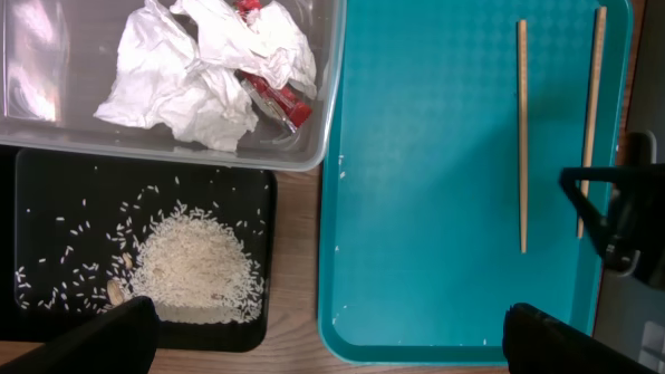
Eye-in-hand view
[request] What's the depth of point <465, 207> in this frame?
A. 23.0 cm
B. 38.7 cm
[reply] B
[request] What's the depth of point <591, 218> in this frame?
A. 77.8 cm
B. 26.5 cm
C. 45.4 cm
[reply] B
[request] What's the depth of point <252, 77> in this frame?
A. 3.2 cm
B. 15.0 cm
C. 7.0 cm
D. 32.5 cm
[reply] D
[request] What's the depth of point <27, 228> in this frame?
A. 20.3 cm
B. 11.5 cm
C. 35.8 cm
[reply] C
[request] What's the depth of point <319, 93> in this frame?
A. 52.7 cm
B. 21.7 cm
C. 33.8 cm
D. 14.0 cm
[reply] C
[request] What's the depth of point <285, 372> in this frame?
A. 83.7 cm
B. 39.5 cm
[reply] B
